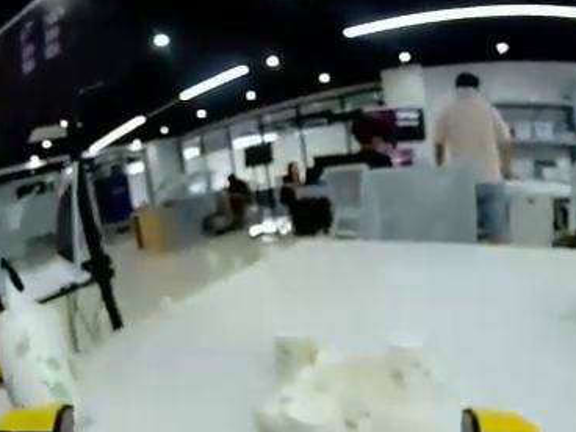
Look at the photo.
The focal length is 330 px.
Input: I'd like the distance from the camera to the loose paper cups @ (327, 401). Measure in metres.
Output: 0.277m
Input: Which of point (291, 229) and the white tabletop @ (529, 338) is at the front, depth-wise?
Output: the white tabletop @ (529, 338)
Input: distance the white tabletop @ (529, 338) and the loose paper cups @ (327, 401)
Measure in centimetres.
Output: 39.3cm
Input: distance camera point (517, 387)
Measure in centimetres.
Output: 32.1cm
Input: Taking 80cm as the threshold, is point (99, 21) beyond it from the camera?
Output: nope
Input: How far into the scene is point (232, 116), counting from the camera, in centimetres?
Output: 566.8cm
